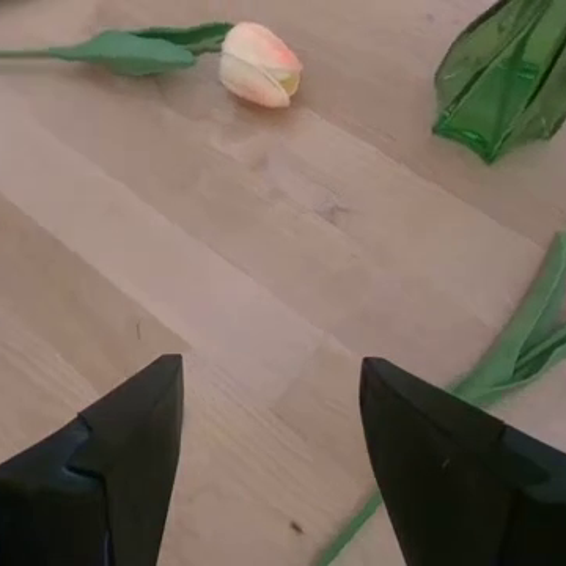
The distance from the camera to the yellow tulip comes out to 25.7 cm.
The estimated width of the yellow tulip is 4.3 cm.
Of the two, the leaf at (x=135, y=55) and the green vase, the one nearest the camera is the green vase.
